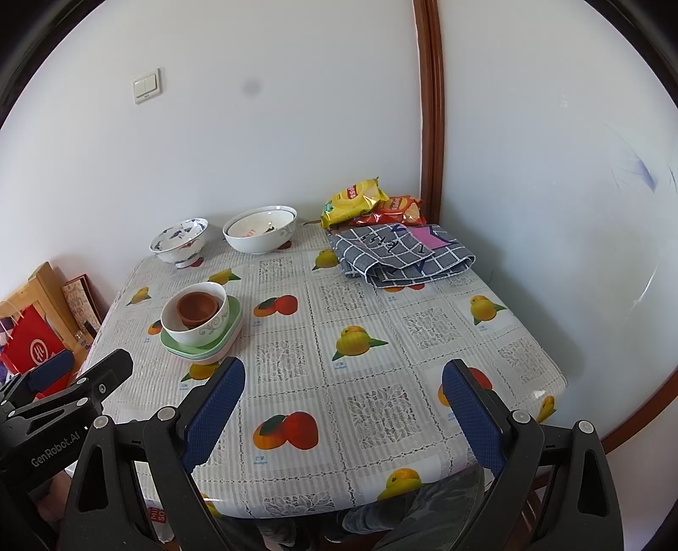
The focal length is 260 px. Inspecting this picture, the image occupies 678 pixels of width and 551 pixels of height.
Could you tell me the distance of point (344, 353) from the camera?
0.378m

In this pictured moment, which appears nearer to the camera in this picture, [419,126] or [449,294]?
[449,294]

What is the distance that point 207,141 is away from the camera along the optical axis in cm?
56.0

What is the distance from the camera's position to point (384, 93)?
594 millimetres

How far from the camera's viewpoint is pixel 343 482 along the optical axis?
233 millimetres

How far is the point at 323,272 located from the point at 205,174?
45.6 centimetres

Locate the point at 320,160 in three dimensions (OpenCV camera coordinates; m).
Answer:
(-0.067, -0.369, 0.680)

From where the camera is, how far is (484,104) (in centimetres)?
45.0

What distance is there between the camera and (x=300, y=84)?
21.10 inches

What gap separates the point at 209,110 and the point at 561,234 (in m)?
0.883

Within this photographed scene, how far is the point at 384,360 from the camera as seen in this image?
0.364m

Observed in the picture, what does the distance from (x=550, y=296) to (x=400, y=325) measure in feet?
1.153

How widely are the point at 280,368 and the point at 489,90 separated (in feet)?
2.400

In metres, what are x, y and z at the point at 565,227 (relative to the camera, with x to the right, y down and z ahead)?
(0.426, -0.119, 0.360)

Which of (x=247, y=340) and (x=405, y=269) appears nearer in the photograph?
(x=247, y=340)

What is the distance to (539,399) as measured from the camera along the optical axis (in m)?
0.277
